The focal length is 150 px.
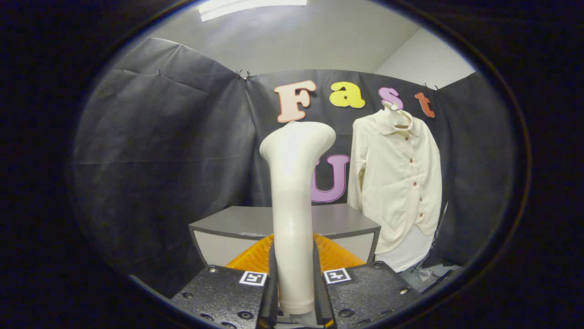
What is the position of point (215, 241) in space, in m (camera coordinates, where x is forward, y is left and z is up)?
(0.324, 0.222, -0.224)

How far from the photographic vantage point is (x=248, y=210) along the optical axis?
1.908ft

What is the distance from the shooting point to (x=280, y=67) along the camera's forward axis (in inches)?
40.04

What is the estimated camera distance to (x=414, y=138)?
1.529ft

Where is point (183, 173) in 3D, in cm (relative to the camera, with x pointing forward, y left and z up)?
(46.9, 44.2, -1.3)

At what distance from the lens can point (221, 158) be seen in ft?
2.103

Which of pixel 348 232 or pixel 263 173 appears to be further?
pixel 263 173

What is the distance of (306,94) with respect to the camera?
823 mm

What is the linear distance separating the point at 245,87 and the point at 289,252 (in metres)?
1.119

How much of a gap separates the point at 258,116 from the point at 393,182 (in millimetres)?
823

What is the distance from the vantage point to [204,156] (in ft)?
1.851

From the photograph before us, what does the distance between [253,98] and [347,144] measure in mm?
695

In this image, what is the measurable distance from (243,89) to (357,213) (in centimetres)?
106.0

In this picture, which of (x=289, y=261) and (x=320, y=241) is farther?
(x=320, y=241)

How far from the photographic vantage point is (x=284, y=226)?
0.392 feet

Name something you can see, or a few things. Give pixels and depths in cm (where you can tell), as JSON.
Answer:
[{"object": "grey tabletop", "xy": [246, 219], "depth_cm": 45.3}, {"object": "shirt", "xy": [397, 183], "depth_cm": 44.8}, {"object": "garment steamer", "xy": [294, 183]}]

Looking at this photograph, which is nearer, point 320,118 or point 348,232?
point 348,232

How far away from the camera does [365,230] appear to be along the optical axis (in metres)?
0.310
